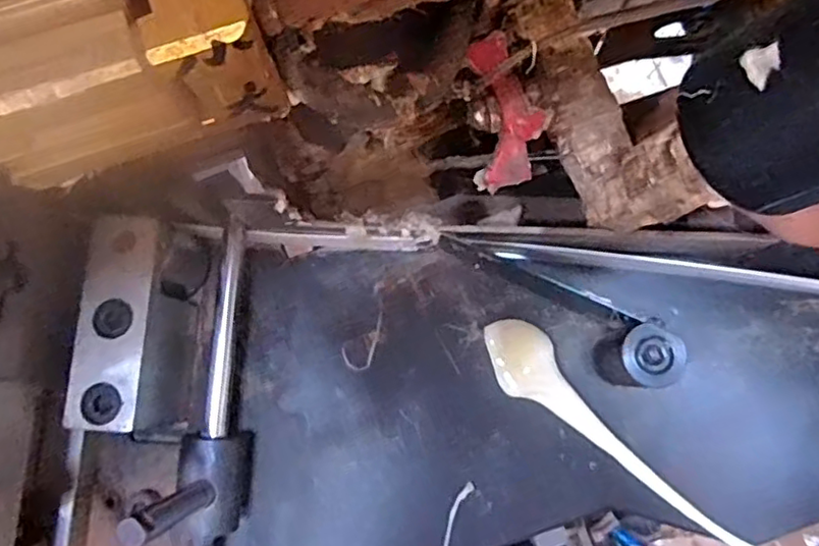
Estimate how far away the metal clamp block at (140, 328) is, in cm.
26.9
